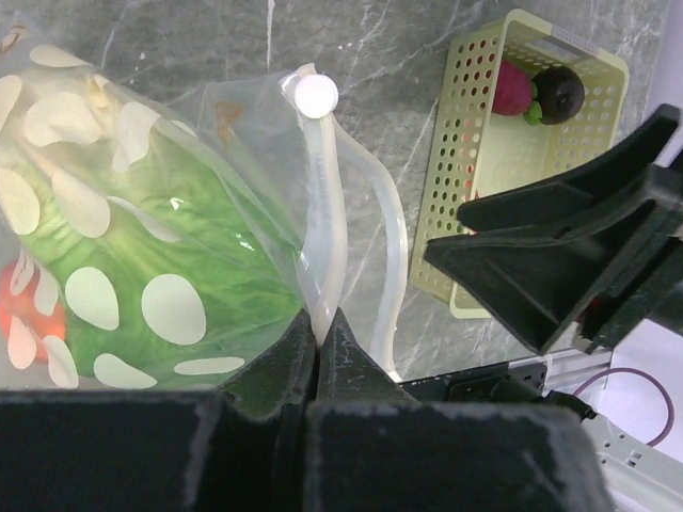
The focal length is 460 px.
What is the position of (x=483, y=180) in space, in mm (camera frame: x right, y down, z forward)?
(171, -90, 552)

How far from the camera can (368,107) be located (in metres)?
0.456

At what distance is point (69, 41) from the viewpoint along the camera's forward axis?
32.7 cm

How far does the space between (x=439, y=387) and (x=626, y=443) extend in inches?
8.42

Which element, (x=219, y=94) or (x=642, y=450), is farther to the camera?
(x=642, y=450)

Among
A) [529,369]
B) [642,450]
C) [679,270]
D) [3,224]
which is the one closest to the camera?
[679,270]

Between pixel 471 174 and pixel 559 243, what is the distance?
258 mm

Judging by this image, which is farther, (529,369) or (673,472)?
(529,369)

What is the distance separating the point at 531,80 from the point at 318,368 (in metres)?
0.529

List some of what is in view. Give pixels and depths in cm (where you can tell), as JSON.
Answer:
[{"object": "zipper strip", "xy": [319, 212]}, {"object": "orange-red fruit", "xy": [21, 308]}, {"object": "magenta root", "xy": [512, 88], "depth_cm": 48.8}, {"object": "green lettuce", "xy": [172, 229]}]

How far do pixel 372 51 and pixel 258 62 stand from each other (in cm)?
11.7

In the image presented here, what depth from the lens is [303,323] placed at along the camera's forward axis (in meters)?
0.121

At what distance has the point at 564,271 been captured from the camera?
0.209m

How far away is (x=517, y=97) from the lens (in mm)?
495

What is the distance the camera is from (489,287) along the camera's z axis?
0.777 ft

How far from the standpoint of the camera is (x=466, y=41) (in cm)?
46.0

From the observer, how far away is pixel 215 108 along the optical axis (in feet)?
1.247

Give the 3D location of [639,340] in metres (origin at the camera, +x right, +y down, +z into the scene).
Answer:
(0.503, 0.143, 0.765)
